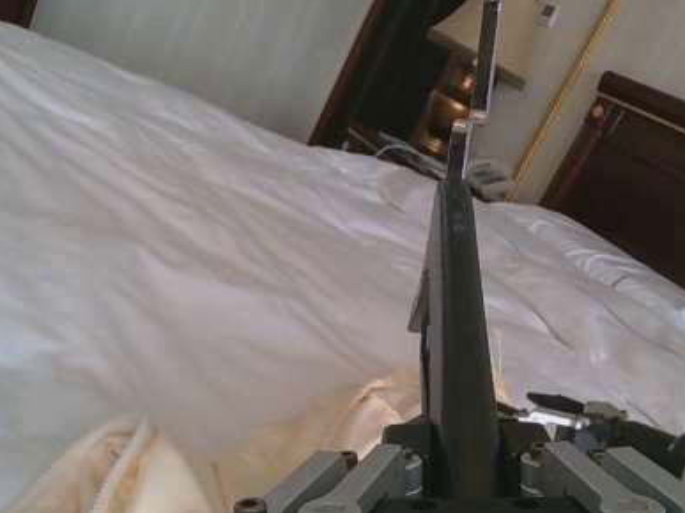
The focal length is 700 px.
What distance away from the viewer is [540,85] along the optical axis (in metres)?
2.775

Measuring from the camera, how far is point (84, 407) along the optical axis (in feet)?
1.574

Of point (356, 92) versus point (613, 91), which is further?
point (356, 92)

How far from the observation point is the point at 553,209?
2540 millimetres

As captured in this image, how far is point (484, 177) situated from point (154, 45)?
6.029 feet

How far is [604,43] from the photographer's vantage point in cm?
257.1

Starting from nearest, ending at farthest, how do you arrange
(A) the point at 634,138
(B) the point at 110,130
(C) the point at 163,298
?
(C) the point at 163,298 < (B) the point at 110,130 < (A) the point at 634,138

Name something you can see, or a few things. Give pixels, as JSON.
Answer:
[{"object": "clothes hanger", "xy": [455, 305]}]

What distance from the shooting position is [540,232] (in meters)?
2.079

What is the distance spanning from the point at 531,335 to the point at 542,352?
0.182 feet

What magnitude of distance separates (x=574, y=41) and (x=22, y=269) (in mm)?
2542

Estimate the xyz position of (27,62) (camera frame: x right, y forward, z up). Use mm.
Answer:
(-523, 1239, 324)

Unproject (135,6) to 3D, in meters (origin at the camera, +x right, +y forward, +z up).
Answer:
(-0.950, 3.391, 1.161)

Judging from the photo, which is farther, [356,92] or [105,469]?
[356,92]

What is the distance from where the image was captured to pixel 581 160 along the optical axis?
2.475m

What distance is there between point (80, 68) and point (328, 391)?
39.25 inches

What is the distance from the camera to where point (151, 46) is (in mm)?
3507

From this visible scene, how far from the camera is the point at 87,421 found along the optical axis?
18.47 inches
